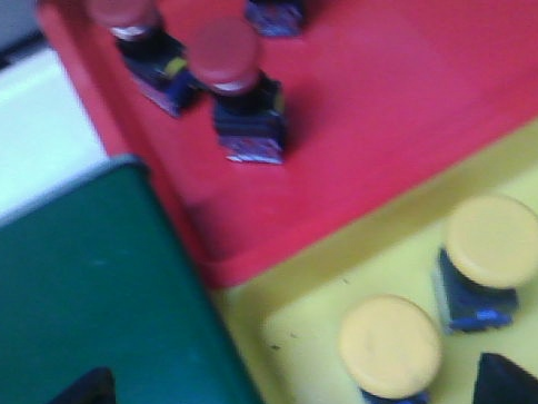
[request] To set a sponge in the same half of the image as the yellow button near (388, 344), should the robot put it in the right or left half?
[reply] right
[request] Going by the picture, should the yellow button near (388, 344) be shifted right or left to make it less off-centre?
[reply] left
